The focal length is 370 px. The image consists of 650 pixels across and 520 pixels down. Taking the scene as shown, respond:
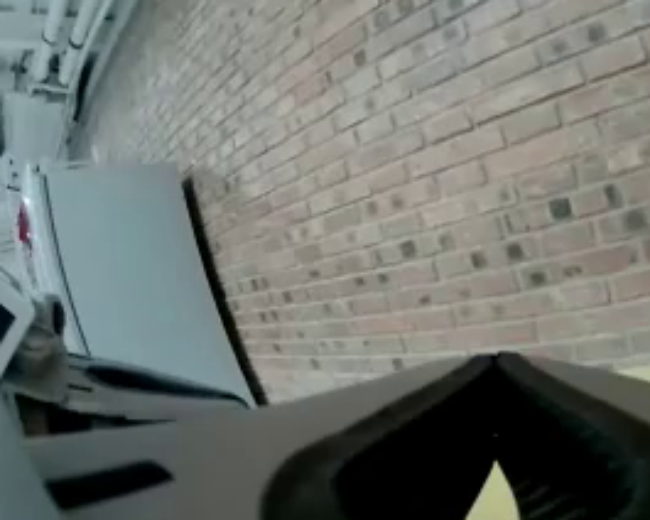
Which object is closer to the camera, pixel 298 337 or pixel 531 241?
pixel 531 241

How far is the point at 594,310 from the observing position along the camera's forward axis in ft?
1.920

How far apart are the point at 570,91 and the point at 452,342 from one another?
62.7 centimetres

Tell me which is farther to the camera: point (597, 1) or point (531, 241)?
point (531, 241)

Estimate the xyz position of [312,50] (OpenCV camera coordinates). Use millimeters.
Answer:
(-67, -543, 928)

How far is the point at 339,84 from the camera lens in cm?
88.6

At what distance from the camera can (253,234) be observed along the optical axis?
1347 millimetres

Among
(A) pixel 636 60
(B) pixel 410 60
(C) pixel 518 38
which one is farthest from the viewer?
(B) pixel 410 60

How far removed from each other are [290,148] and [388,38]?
445 millimetres

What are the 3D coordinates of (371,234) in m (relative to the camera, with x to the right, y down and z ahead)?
(0.113, -0.063, 0.944)

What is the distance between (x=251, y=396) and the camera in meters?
1.598

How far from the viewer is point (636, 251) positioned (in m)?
0.493

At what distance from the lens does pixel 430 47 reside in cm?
67.4

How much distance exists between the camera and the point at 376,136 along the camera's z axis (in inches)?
33.21

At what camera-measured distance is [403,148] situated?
0.798m

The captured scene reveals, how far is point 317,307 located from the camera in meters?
1.197

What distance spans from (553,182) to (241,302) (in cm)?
125.3

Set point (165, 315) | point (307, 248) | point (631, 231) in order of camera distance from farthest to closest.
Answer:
point (165, 315) → point (307, 248) → point (631, 231)

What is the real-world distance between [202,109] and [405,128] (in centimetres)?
95.9

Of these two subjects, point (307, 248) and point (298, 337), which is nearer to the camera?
point (307, 248)

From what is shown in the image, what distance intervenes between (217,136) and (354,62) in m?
0.710

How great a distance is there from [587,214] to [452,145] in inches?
12.25

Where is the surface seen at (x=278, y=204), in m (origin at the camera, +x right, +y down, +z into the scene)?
(-0.145, -0.165, 1.197)
